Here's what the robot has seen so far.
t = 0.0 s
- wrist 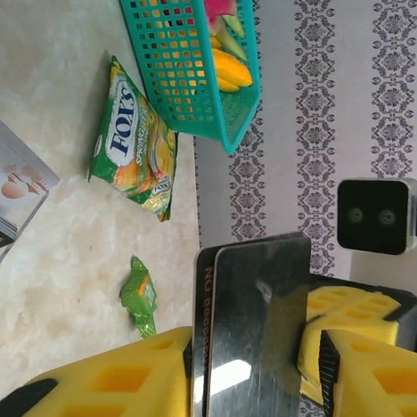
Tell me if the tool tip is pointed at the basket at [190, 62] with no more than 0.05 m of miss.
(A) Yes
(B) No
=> (B)
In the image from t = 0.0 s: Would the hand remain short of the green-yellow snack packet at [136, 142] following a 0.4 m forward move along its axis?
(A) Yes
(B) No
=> (B)
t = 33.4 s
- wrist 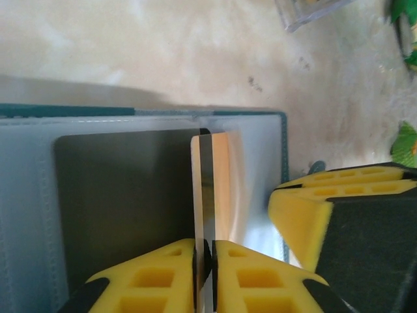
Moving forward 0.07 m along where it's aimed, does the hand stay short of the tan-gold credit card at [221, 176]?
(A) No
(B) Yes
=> (A)
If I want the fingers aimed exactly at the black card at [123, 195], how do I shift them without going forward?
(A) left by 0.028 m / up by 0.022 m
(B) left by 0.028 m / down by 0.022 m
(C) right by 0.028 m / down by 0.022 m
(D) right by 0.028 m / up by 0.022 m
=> (A)
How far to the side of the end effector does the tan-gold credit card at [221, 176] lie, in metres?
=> Right by 0.007 m.
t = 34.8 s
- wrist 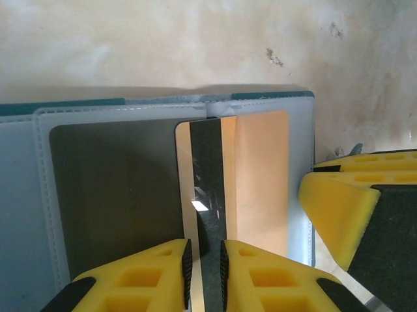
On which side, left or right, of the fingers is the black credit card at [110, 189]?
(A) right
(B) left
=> (B)
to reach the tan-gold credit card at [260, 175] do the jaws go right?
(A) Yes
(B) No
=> (A)
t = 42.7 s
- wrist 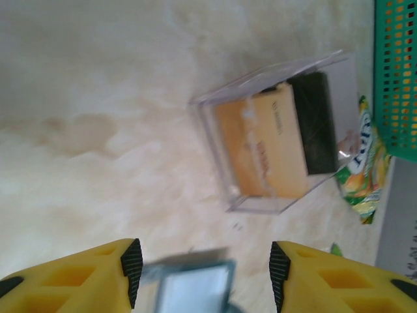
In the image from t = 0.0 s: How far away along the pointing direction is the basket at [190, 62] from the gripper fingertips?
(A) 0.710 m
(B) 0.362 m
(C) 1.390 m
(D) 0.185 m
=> (B)
